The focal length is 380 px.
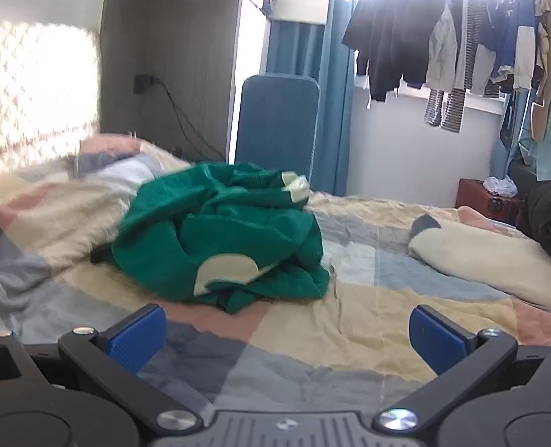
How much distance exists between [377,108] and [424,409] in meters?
2.883

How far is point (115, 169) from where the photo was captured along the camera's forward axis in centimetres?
90.1

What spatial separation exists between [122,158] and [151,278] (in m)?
0.612

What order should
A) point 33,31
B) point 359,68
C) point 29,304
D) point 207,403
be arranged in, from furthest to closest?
1. point 359,68
2. point 33,31
3. point 29,304
4. point 207,403

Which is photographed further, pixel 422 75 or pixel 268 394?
pixel 422 75

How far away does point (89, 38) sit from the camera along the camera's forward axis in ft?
4.024

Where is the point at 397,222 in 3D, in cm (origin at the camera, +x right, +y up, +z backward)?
(33.1, 0.4, -100.3)

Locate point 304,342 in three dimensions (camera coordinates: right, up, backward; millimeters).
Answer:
(42, -173, -534)

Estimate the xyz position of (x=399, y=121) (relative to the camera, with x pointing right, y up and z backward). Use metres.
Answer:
(0.934, 0.774, -2.706)

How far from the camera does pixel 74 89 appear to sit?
3.944 ft

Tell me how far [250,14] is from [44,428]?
213.8cm

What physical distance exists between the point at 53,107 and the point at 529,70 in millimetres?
2021

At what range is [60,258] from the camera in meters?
0.645

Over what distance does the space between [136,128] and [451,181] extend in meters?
2.323

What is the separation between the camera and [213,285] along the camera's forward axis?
2.015 ft

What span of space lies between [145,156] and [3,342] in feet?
3.401

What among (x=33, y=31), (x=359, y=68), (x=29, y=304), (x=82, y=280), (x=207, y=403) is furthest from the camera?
(x=359, y=68)

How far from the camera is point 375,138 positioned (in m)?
2.786

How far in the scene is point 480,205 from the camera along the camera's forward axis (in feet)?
7.582

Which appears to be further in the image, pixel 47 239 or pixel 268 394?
pixel 47 239

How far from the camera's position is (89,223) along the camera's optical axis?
0.767 meters

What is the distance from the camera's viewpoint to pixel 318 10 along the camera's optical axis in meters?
2.416

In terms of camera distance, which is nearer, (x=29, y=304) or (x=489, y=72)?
(x=29, y=304)
